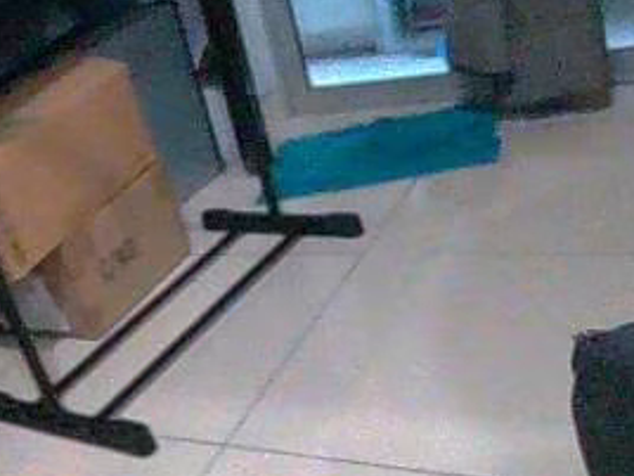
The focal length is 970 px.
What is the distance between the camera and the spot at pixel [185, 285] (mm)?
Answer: ~1695 millimeters
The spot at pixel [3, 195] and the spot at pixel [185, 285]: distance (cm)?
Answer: ~40.1 centimeters
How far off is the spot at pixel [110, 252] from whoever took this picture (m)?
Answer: ~1.609 meters
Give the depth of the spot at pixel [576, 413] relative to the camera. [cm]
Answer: ~10.9 centimeters
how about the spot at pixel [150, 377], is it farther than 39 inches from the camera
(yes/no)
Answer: yes
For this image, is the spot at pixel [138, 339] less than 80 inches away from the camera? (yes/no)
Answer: yes
